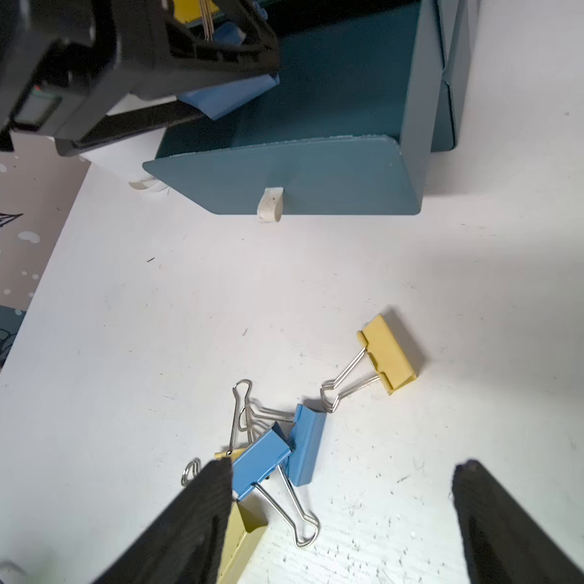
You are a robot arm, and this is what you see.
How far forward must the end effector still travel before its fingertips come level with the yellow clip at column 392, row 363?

about 13.3 centimeters

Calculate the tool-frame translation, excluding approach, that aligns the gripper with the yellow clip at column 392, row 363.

3.7 centimeters right, 6.8 centimeters down

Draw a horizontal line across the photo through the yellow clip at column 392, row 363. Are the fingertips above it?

no

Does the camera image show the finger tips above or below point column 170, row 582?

above

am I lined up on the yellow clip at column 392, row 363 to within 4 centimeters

no

